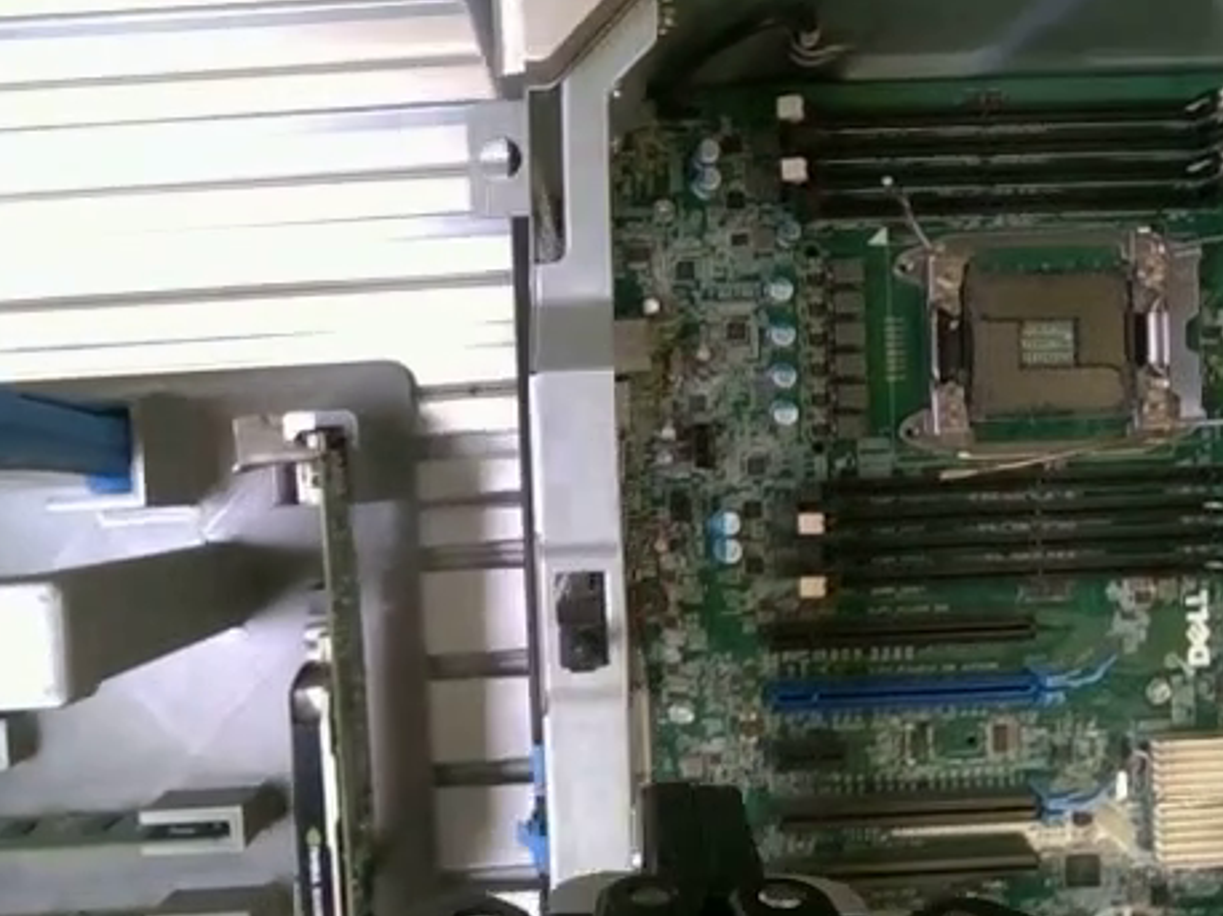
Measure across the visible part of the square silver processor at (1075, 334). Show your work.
True span ≈ 8.3 cm
Opposite edges: (931, 341), (1185, 330)
Span in pixels = √((1185 - 931)² + (341 - 330)²) = 254 px
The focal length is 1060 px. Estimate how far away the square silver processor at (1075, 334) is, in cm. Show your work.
Distance from the camera = focal length · true span / span in pixels = 1060 · 8.3 / 254 = 34.6 cm
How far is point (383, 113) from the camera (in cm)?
37.8
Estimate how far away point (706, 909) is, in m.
0.113
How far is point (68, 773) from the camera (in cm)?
37.2
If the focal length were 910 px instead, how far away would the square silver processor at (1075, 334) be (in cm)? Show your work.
Distance from the camera = focal length · true span / span in pixels = 910 · 8.3 / 254 = 29.7 cm
